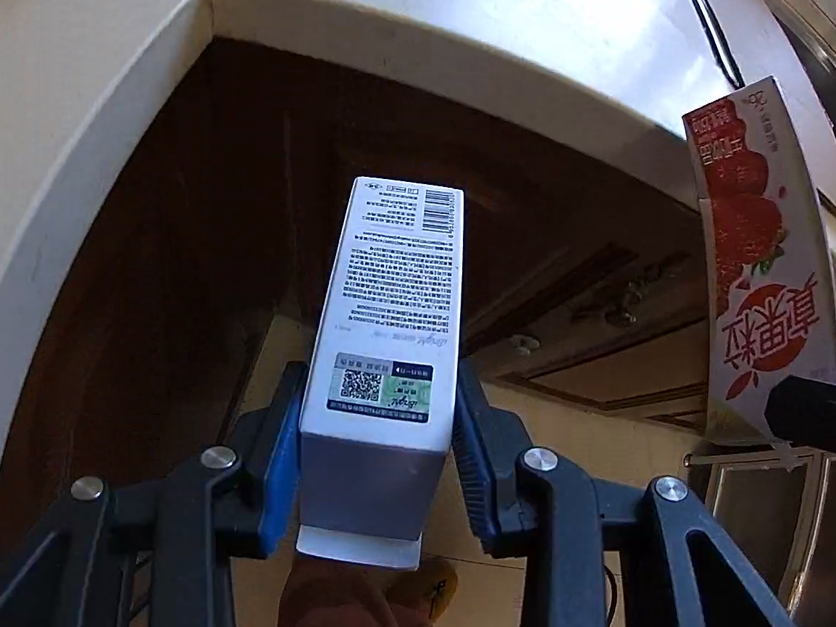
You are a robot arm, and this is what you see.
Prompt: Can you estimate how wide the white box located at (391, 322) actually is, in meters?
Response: Something like 0.034 meters.

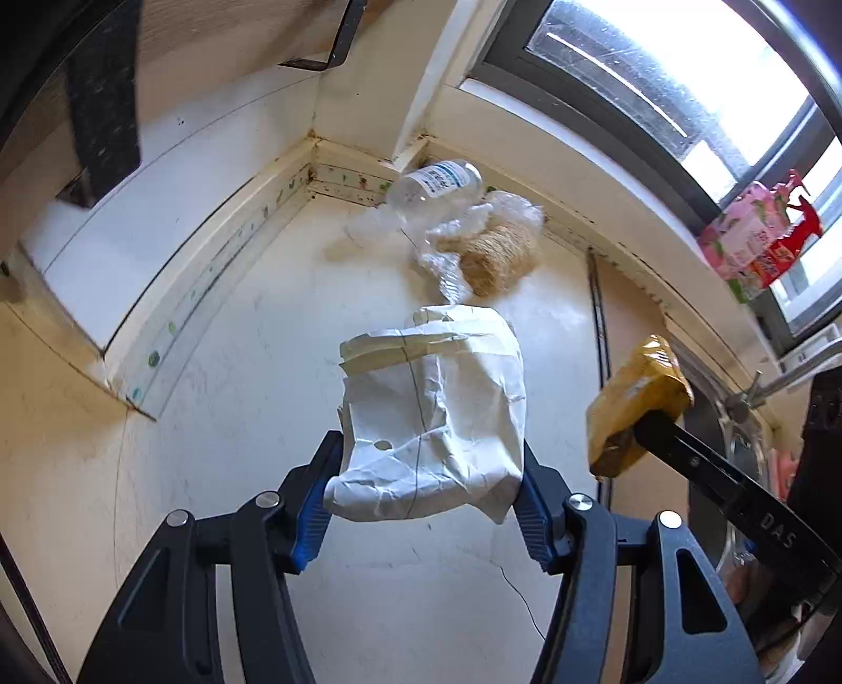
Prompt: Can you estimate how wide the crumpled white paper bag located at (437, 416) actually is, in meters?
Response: Something like 0.053 meters.

